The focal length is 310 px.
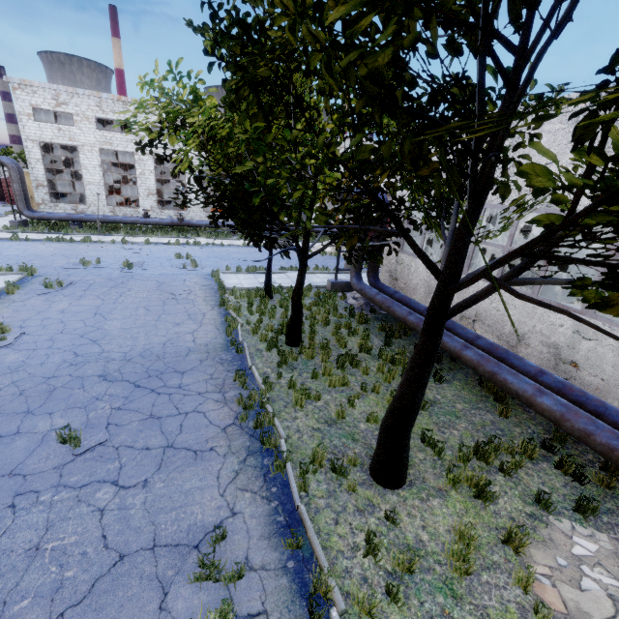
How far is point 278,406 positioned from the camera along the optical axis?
771 centimetres

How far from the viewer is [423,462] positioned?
647 centimetres

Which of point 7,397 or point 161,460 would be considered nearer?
point 161,460

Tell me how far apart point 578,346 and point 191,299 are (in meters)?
13.8

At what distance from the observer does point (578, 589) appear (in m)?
4.52

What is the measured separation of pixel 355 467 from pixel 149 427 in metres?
4.46

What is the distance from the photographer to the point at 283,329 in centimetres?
1138

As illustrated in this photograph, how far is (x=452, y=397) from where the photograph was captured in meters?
8.73

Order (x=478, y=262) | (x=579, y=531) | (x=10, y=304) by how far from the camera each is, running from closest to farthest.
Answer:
(x=579, y=531)
(x=10, y=304)
(x=478, y=262)

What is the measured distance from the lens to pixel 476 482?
19.5ft

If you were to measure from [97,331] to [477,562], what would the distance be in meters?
11.7

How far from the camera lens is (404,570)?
429 cm

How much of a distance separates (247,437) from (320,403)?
2104mm

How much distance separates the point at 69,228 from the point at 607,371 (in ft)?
111

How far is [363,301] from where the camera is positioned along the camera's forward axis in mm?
15016

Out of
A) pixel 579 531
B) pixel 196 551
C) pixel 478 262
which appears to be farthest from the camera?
pixel 478 262

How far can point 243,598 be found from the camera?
409cm

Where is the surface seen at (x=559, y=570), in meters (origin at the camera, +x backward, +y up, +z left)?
(-4.74, -3.99, -3.83)

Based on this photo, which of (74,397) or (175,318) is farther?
(175,318)

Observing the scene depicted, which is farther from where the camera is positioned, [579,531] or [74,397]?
[74,397]

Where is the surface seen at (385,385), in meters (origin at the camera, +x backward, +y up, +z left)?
(-9.01, -2.21, -2.21)

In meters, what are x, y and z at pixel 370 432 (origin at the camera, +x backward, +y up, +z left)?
(-7.15, -2.85, -1.42)

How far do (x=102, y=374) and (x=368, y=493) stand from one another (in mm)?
7281
